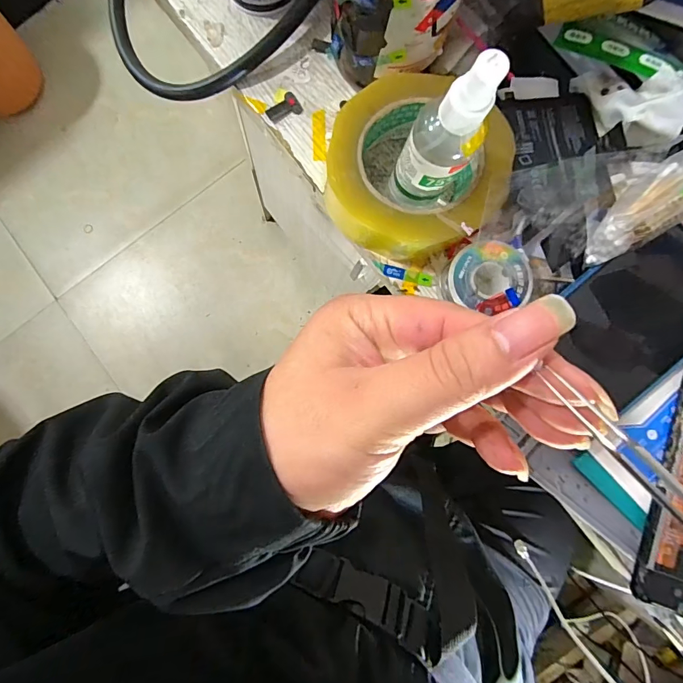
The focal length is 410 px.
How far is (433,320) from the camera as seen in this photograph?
0.492 ft

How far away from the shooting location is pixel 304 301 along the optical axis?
1042 mm

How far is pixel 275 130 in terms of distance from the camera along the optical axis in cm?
30.8

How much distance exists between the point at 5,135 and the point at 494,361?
4.749 ft

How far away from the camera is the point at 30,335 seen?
987mm

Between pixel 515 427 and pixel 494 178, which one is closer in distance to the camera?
pixel 494 178

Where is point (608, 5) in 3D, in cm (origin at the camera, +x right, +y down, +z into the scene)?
(15.2, -19.5, 24.0)

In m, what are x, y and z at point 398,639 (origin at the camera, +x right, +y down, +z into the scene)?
(0.037, 0.212, 0.322)

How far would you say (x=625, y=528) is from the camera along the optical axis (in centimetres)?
31.2

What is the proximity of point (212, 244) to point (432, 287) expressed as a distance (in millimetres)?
846

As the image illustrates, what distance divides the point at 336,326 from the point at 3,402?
119.9 centimetres

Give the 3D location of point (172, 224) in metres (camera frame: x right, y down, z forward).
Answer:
(-0.460, -0.319, 1.034)

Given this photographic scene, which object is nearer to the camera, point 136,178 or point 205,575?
point 205,575

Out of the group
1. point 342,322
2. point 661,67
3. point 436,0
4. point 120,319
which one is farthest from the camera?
point 120,319

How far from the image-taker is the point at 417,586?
36.8cm

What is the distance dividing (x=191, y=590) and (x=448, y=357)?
0.134m

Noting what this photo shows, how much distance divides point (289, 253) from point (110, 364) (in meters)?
0.534

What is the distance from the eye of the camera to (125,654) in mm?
188

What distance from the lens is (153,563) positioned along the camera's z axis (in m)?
0.155

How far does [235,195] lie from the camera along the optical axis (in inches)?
40.36

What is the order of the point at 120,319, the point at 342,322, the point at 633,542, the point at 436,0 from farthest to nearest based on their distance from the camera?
1. the point at 120,319
2. the point at 633,542
3. the point at 436,0
4. the point at 342,322

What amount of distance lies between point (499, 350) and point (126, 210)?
3.753 feet

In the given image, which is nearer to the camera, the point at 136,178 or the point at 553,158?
the point at 553,158
